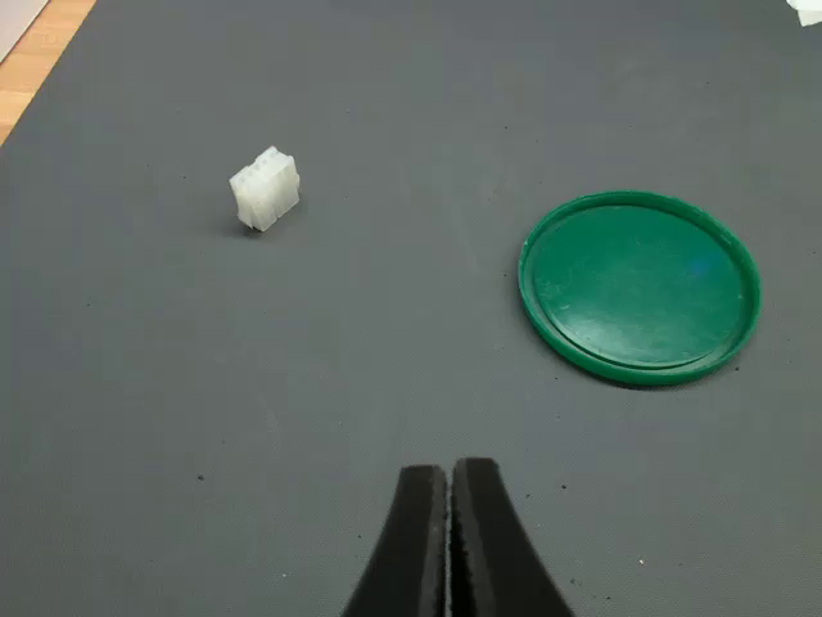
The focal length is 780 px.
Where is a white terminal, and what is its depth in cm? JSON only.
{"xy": [266, 188], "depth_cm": 31.6}
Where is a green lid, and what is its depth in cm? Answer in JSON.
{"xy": [638, 284], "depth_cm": 29.1}
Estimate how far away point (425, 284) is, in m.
0.303
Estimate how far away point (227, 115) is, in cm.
37.0
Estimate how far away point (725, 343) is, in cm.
27.2
